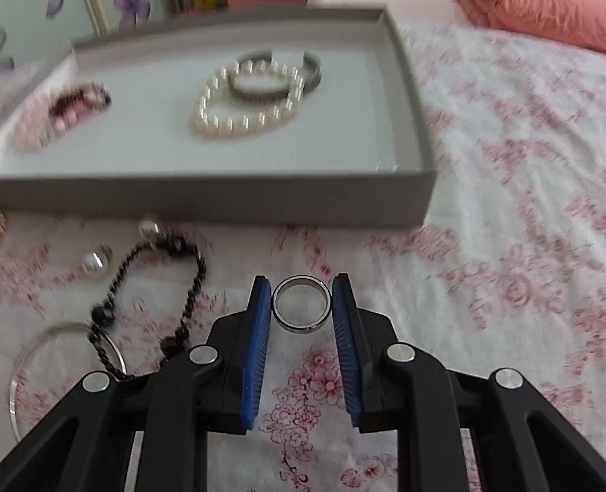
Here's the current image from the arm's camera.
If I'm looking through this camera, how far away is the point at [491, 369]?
0.118 meters

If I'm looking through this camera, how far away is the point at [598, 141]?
0.182 meters

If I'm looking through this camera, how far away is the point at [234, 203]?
0.150 meters

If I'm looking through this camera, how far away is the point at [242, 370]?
0.076 meters

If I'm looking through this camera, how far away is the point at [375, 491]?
0.098 meters

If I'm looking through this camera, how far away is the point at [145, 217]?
0.161 meters

